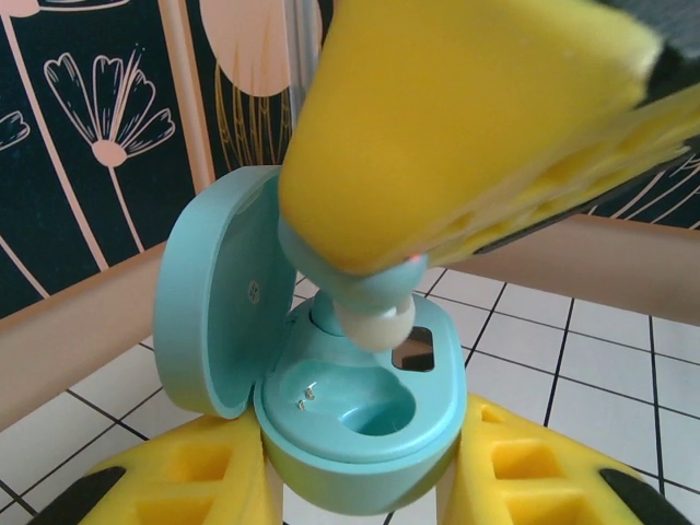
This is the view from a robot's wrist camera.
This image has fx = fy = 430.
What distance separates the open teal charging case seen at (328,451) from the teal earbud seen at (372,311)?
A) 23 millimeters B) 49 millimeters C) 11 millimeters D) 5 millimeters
A)
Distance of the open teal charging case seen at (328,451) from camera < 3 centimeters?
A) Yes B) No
B)
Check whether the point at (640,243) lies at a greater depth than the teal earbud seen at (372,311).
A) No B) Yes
B)
